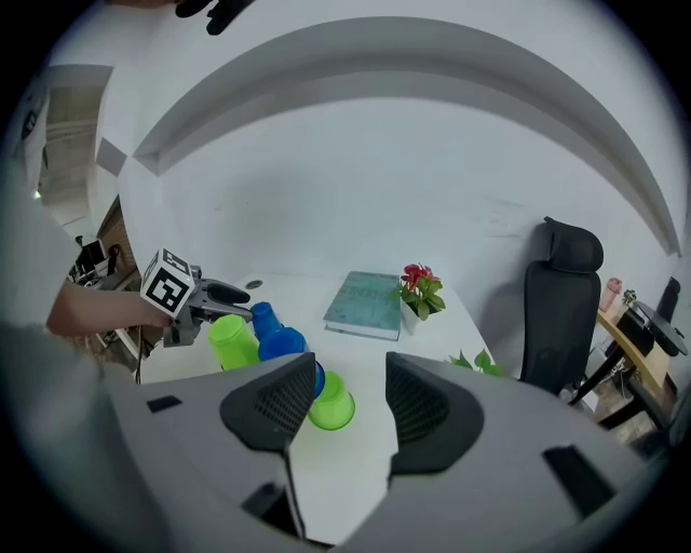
Operator: distance from camera to the spot at pixel (381, 376)? Use cm. Format: JSON
Robot: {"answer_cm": 27}
Operator: what is distance of the blue cup at (283, 347) to the camera
Use cm. Format: JSON
Robot: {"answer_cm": 15}
Operator: Tell me the distance between the camera and the spot at pixel (409, 161). Use cm. Format: JSON
Robot: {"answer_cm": 39}
Operator: Range to the spot at pixel (394, 166)? Use cm. Format: JSON
Robot: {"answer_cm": 40}
Operator: In this picture, how far from the camera is the spot at pixel (377, 422)? Use cm. Format: JSON
Robot: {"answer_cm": 20}
Operator: What is the distance between the spot at pixel (392, 388) and the blue cup at (283, 347), measured point to point? Use cm. Format: JSON
Robot: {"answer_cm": 11}
